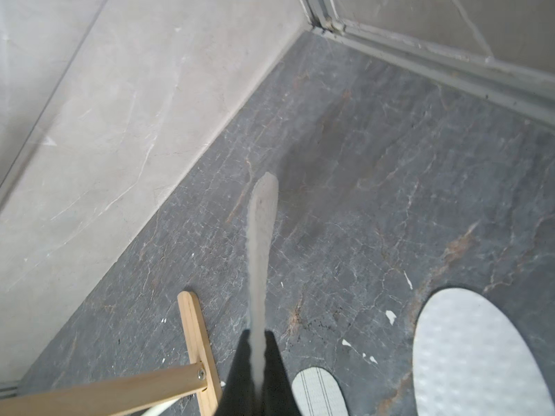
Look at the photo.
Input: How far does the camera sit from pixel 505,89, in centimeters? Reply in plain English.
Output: Relative to the camera, pixel 505,89 sits at a depth of 23 centimeters.
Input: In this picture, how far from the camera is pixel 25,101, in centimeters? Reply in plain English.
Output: From where the picture was taken, pixel 25,101 is about 30 centimeters away.
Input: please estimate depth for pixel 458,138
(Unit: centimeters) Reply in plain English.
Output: In camera coordinates, pixel 458,138 has a depth of 24 centimeters.
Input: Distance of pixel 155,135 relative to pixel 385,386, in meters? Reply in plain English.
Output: The distance of pixel 385,386 from pixel 155,135 is about 0.46 meters.
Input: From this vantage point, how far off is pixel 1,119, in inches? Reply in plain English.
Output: Measured from the camera, pixel 1,119 is 12 inches away.
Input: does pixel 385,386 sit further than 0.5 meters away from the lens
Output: Nope
